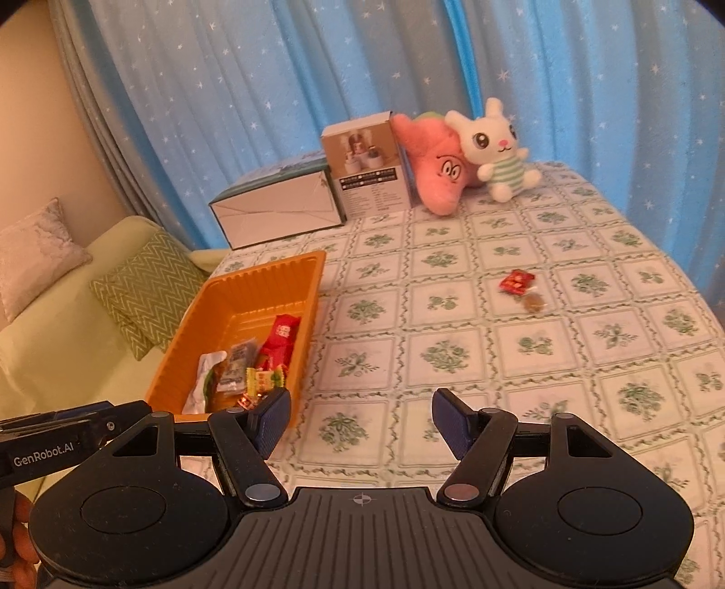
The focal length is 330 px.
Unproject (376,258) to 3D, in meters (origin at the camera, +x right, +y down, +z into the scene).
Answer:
(0.024, -0.086, 0.537)

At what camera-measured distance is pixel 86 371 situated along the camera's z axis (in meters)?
1.00

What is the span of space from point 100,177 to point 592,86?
1966mm

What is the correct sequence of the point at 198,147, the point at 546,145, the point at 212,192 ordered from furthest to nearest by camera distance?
the point at 212,192 > the point at 198,147 > the point at 546,145

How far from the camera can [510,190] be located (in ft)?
1.76

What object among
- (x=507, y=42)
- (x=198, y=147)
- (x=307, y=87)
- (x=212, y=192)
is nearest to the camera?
(x=507, y=42)

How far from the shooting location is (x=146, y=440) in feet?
0.23

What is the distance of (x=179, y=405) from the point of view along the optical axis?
0.38m

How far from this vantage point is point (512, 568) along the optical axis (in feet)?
0.12

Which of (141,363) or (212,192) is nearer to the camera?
(141,363)

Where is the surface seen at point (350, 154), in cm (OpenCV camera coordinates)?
(-2.0, -29.4, 58.4)

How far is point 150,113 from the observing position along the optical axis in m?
0.98

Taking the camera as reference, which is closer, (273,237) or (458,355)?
(458,355)

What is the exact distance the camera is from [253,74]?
0.77 metres

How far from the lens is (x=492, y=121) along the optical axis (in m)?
0.51

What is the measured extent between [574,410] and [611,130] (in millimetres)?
759

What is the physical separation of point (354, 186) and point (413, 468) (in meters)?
0.52

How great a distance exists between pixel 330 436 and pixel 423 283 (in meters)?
0.24

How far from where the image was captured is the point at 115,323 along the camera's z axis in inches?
43.60

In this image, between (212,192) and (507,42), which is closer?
(507,42)

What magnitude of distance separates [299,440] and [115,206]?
166.1cm

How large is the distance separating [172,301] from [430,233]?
41.35 inches

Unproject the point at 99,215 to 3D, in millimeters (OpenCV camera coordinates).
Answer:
(-1268, -469, 1232)
